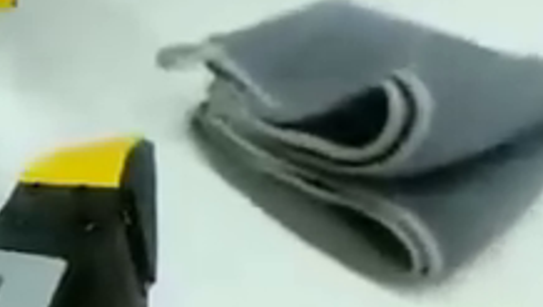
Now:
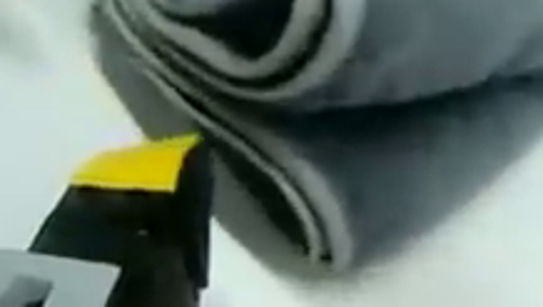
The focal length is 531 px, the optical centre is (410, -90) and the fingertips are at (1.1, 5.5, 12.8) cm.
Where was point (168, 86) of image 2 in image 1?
[287, 174]
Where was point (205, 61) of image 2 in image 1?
[318, 152]
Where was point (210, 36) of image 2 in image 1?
[318, 135]
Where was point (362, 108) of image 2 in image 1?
[435, 170]
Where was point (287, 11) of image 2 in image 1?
[380, 112]
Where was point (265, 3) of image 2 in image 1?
[362, 108]
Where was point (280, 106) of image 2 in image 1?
[381, 175]
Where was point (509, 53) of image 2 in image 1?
[528, 115]
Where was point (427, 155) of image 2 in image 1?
[480, 194]
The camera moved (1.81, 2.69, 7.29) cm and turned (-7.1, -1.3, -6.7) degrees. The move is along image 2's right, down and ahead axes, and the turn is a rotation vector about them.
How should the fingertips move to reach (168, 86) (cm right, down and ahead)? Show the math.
In image 1: (287, 174)
Lens distortion: large, but it has little effect on this depth
With the camera's turn undone = (287, 174) rotated by (7.1, 1.3, 6.7) degrees = (281, 81)
Shift in x = 281 - 168 = 113 px
Pixels from centre = 281 - 410 = -129 px
Depth = (focal length * move right - pixels from centre * move ahead) / shift = (531 * 1.81 - (-129) * 7.29) / 113 = (961.11 - (-940.41)) / 113 = 1901.52 / 113 = 16.8 cm
Right of the camera ≈ -8.7 cm
Down from the camera ≈ 6.3 cm
From the fingertips = (right, down, depth) - fingertips = (-8.7, 6.3, 16.8) - (1.1, 5.5, 12.8) = (-9.8, 0.8, 4.0) cm
Between the fingers? no
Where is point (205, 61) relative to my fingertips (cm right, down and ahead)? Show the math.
In image 1: (318, 152)
Lens distortion: large, but it has little effect on this depth
With the camera's turn undone = (318, 152) rotated by (7.1, 1.3, 6.7) degrees = (312, 65)
Shift in x = 312 - 205 = 107 px
Pixels from centre = 312 - 410 = -98 px
Depth = (focal length * move right - pixels from centre * move ahead) / shift = (531 * 1.81 - (-98) * 7.29) / 107 = (961.11 - (-714.42)) / 107 = 1675.53 / 107 = 15.7 cm
Right of the camera ≈ -6.6 cm
Down from the camera ≈ 4.9 cm
From the fingertips = (right, down, depth) - fingertips = (-6.6, 4.9, 15.7) - (1.1, 5.5, 12.8) = (-7.7, -0.6, 2.9) cm
Between the fingers? no
